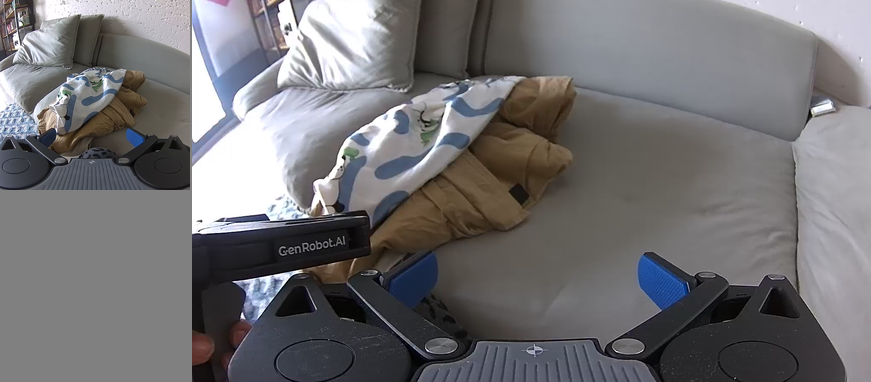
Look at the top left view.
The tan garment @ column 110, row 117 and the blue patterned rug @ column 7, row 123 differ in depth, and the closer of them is the tan garment.
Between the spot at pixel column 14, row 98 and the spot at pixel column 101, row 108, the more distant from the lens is the spot at pixel column 14, row 98.
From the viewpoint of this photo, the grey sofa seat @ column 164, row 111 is 42 cm away.
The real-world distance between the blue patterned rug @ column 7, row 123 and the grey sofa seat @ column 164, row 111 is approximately 123 cm.
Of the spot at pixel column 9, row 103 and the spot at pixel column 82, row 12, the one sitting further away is the spot at pixel column 9, row 103.
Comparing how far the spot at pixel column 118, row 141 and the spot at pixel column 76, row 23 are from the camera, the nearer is the spot at pixel column 118, row 141.
